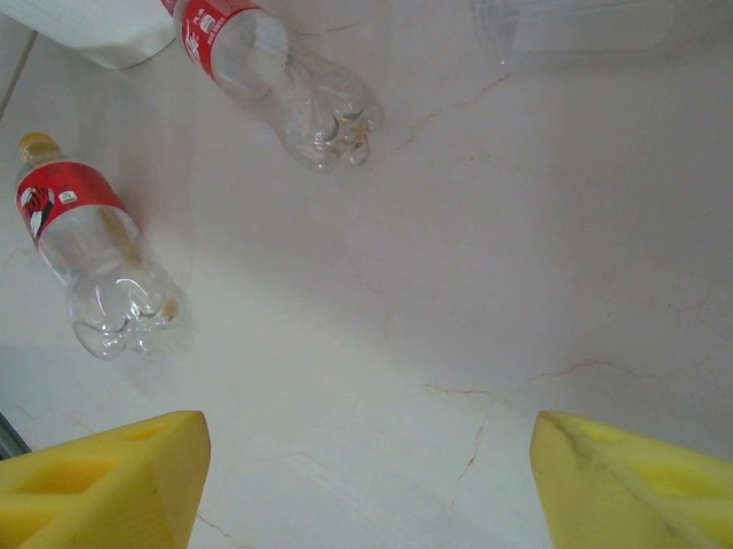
Suppose you trimmed away the left half of the picture. Would most of the bottle at [123, 300] remain? Answer: no
Panning which way, right or left, would be sensible if you want the bottle at [123, 300] centred in the shot? Answer: left
